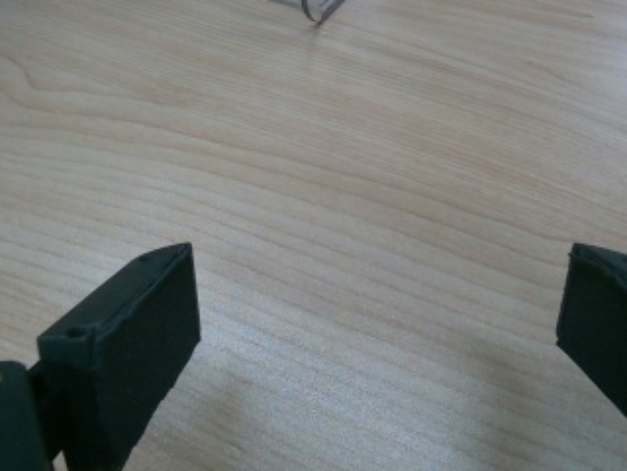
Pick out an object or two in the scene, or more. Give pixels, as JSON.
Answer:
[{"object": "organizer", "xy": [312, 8]}]

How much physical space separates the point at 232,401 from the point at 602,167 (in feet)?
0.49

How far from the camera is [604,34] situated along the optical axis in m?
0.20

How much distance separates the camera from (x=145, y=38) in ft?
0.68

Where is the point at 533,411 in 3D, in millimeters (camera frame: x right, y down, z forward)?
(57, 45, 105)

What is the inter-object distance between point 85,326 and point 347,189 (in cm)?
10.2

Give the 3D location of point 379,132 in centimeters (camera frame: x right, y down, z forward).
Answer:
(2.6, -4.0, 16.5)

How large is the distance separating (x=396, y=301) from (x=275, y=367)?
0.04 meters

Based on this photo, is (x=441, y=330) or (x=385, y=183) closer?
(x=441, y=330)

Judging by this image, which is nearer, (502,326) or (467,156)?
(502,326)

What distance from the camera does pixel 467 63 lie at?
0.622ft

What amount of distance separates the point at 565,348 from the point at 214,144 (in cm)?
13.3

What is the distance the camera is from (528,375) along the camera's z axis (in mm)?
110

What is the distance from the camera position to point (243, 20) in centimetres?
21.4

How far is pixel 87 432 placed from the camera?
6.3cm

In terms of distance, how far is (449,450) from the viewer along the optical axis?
0.333 ft

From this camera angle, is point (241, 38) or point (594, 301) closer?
point (594, 301)

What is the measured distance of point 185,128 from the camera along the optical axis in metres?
0.17
